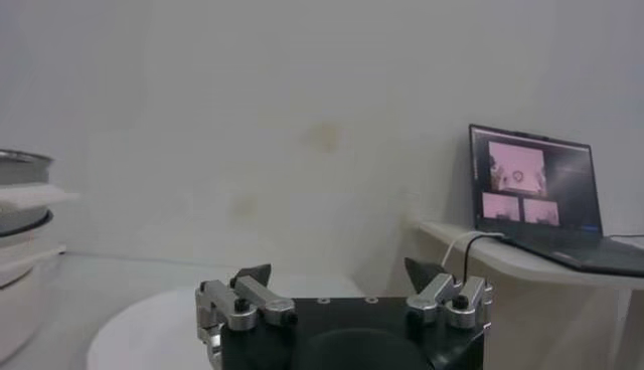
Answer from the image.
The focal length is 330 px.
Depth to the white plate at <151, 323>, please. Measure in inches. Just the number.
17.9
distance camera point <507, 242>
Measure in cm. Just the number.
60.9
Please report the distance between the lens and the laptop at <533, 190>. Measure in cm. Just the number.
77.1
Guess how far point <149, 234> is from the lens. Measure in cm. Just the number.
69.9
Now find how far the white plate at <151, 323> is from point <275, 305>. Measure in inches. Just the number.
15.4
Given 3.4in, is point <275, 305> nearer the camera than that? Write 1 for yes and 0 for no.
0
